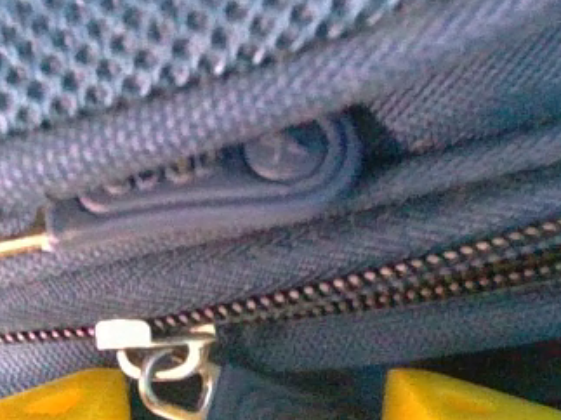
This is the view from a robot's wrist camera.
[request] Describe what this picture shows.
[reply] A close-up of dark blue-grey fabric with a zip, a rubbery pull tab and a patch of mesh, with two yellow gripper fingers at the bottom edge.
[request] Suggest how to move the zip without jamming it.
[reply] Pull gently along the zip's track.
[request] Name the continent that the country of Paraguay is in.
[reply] Paraguay is in South America.
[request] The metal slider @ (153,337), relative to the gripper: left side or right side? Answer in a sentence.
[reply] To bring the tool in line with the metal slider @ (153,337), nudge it left.
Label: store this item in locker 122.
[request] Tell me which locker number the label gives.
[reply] The label gives locker 122.
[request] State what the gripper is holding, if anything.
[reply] Nothing that can be seen.
